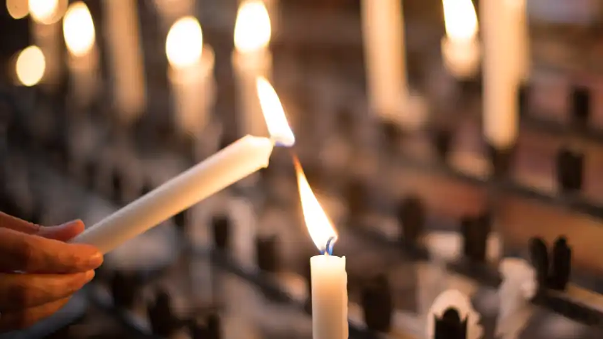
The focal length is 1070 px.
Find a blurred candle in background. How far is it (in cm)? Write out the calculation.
Pixel: (190, 75)
Edge pixels: (185, 16), (195, 135)
Span in the image = sqrt((195 - 185)^2 + (135 - 16)^2) = 119 px
Actual span: about 10.6 cm
Depth = focal length * actual span / span in the image = 1070 * 10.6 / 119 = 95.3 cm
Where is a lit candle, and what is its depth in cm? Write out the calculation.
Pixel: (196, 180)
Edge pixels: (77, 242), (284, 120)
Span in the image = sqrt((284 - 77)^2 + (242 - 120)^2) = 240 px
Actual span: about 11.5 cm
Depth = focal length * actual span / span in the image = 1070 * 11.5 / 240 = 51.3 cm
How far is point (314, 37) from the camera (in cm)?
128.9
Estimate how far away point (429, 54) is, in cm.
114.3
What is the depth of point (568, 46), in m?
0.989
